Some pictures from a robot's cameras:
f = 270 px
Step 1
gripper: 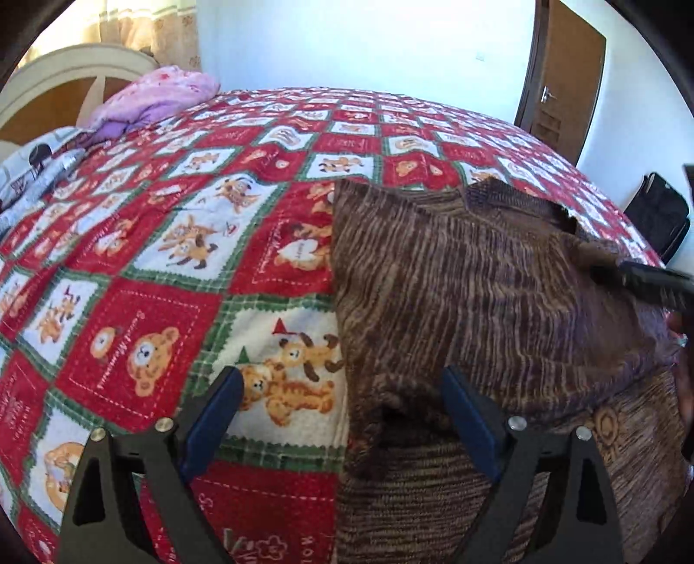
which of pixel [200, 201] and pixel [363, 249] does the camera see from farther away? pixel [200, 201]
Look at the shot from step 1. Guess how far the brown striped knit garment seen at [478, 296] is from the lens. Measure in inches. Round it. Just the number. 5
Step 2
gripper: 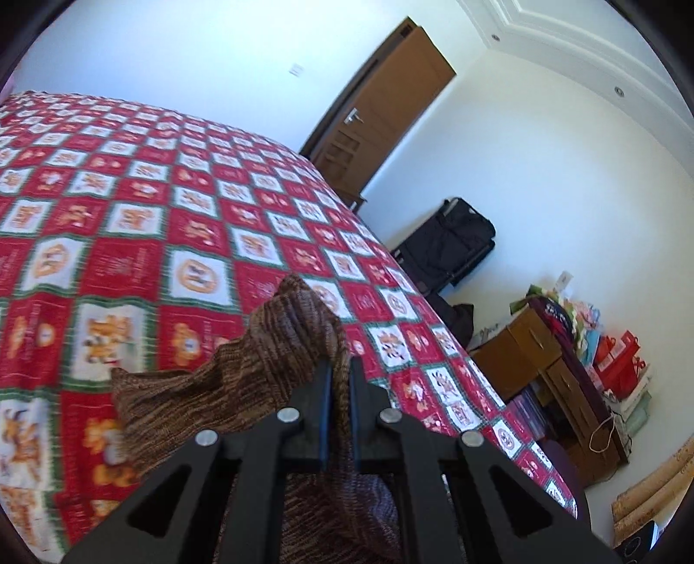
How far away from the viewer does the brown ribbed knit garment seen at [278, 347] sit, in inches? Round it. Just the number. 5
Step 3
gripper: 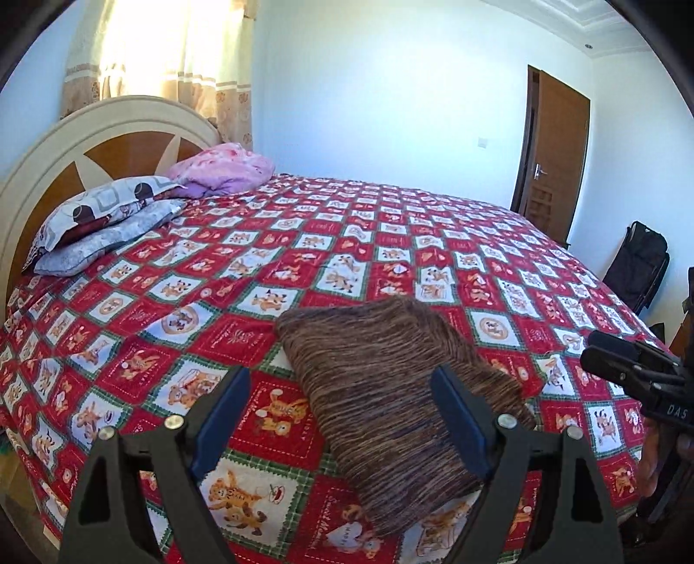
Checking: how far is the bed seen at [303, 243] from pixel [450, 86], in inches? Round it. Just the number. 92
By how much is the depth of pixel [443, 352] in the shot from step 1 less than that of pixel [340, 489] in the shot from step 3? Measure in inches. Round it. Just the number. 2
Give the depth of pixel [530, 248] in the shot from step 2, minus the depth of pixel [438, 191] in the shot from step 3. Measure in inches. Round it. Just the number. -28
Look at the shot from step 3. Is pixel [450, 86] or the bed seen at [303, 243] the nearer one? bed seen at [303, 243]
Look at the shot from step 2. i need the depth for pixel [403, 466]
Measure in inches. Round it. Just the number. 2
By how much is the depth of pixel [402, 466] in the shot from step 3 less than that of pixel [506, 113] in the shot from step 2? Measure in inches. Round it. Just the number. 55
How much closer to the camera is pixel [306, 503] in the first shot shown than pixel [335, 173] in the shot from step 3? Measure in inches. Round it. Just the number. 87
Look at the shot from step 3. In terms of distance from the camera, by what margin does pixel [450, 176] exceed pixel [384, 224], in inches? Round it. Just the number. 54
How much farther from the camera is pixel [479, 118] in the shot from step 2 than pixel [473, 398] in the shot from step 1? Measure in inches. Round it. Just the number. 66
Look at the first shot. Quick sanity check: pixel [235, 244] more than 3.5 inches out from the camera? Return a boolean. true
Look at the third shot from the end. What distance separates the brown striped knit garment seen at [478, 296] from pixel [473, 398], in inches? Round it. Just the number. 3
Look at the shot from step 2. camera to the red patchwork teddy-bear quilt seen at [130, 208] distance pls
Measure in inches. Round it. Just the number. 11
